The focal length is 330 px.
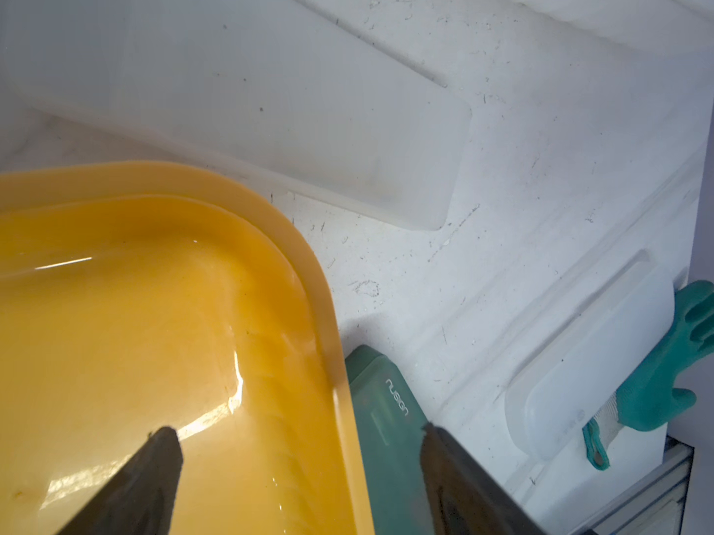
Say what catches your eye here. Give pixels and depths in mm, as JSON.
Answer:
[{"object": "yellow tray", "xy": [45, 351], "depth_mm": 118}, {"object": "teal glove", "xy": [672, 376], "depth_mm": 402}, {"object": "dark green case", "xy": [389, 428], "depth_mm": 195}]

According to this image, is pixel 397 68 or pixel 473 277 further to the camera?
pixel 473 277

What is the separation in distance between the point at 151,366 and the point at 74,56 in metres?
0.12

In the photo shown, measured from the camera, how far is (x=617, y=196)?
33.0cm

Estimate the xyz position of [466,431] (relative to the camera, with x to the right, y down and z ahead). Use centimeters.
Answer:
(8.0, 11.7, 27.3)

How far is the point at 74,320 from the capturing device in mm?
121

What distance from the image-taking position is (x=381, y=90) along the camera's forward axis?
6.18 inches

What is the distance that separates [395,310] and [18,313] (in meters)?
0.19

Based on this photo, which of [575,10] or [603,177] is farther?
[603,177]

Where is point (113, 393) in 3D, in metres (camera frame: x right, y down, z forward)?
(-0.108, 0.052, 0.134)

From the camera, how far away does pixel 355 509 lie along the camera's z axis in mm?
124

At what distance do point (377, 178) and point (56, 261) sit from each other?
0.465 ft

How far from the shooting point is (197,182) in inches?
3.17

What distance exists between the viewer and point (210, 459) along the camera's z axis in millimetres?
162

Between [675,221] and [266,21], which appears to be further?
[675,221]

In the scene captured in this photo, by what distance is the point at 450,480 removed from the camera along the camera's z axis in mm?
87

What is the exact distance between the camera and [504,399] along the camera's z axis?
292 mm

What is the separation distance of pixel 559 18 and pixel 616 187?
158mm
